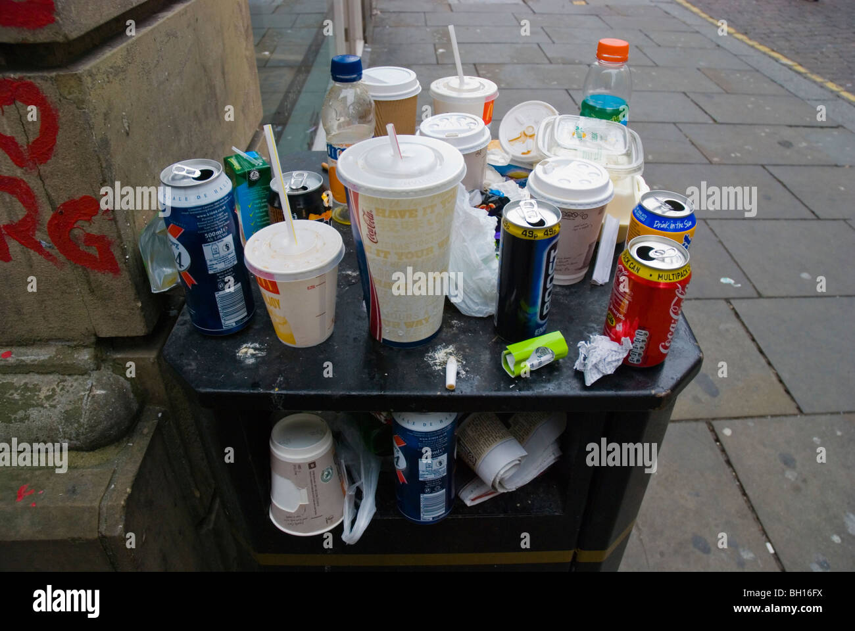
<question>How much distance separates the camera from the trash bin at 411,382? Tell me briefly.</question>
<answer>Depth: 70.2 centimetres.</answer>
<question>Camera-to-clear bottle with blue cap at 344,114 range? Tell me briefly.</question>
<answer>87.6 centimetres from the camera.</answer>
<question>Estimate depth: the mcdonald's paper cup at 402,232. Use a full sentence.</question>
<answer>The camera is 65.8 centimetres from the mcdonald's paper cup at 402,232.</answer>
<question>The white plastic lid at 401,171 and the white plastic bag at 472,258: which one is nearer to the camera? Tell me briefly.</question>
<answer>The white plastic lid is nearer the lens.</answer>
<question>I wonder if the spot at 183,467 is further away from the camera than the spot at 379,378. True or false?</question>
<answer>true</answer>
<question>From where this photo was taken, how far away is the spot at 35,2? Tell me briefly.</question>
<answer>Its depth is about 62.6 centimetres.</answer>
